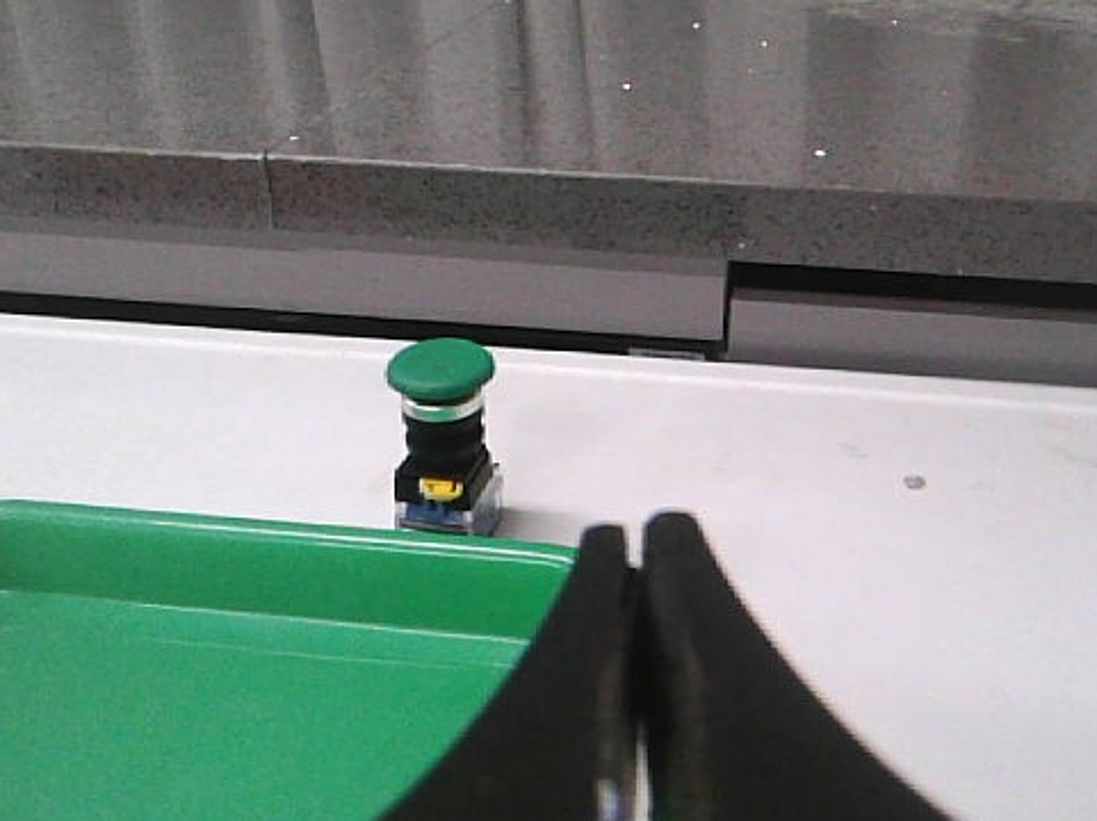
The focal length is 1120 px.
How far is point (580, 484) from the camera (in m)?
0.464
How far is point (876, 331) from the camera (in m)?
0.550
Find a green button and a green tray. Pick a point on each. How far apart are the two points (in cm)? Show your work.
Green button: at (436, 370), depth ≈ 39.1 cm
Green tray: at (147, 689), depth ≈ 35.6 cm
Gap in the image plane ≈ 12.9 cm
Depth gap = 39.1 - 35.6 = 3.5 cm
Total distance = √(gap in the image plane² + depth gap²) = √(12.9² + 3.5²) = 13.4 cm
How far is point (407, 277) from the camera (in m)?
0.573
